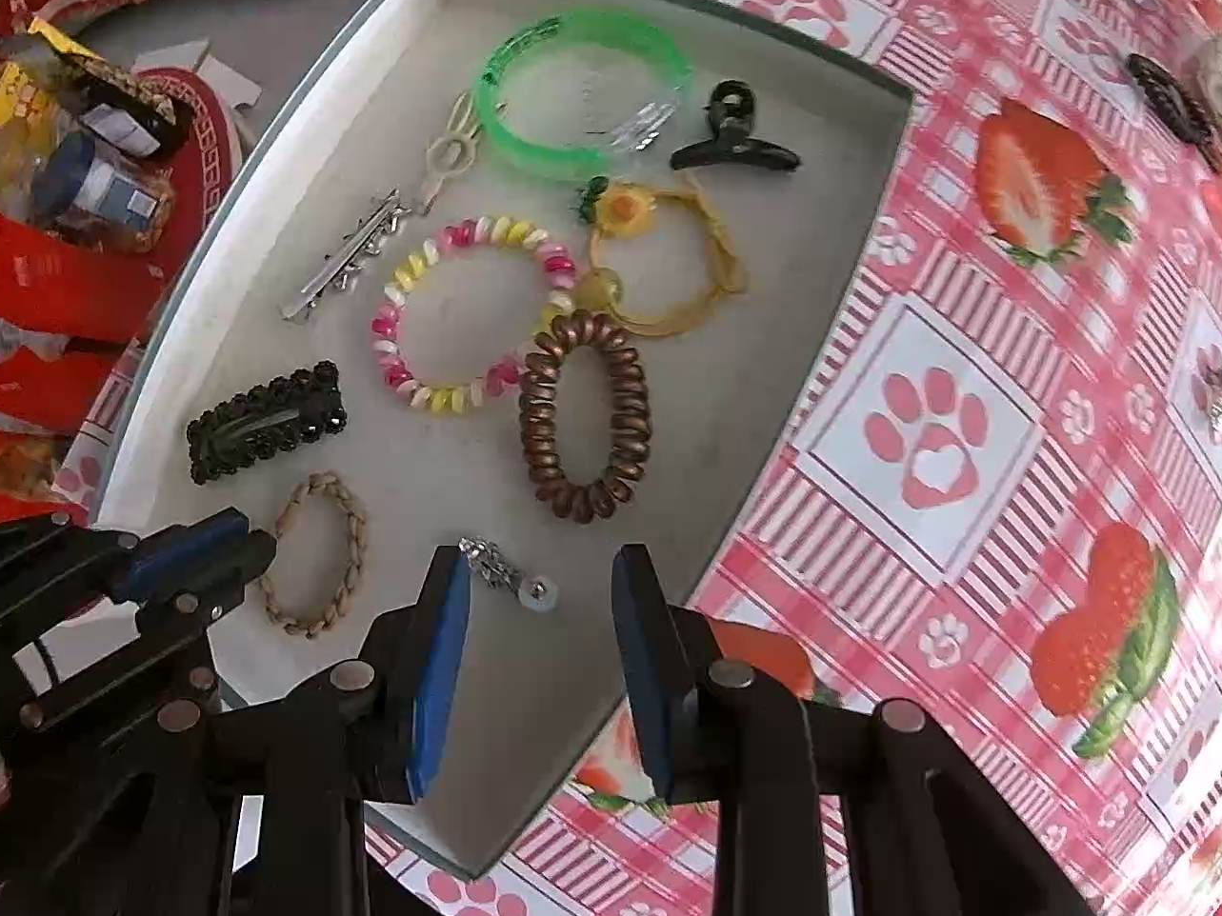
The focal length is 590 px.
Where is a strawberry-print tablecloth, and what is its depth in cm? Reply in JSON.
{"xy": [982, 387], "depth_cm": 15.5}
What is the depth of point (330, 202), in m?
0.22
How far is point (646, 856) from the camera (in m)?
0.17
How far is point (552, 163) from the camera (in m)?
0.18
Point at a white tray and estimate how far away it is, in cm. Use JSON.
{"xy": [786, 291], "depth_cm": 16.9}
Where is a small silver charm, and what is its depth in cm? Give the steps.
Pixel: (499, 567)
Edge pixels: (459, 544), (554, 604)
Size in the image = √((554 - 459)² + (604 - 544)²) = 112 px
Real size ≈ 3.6 cm
Depth = focal length · real size / size in the image = 590 · 3.6 / 112 = 19.0 cm
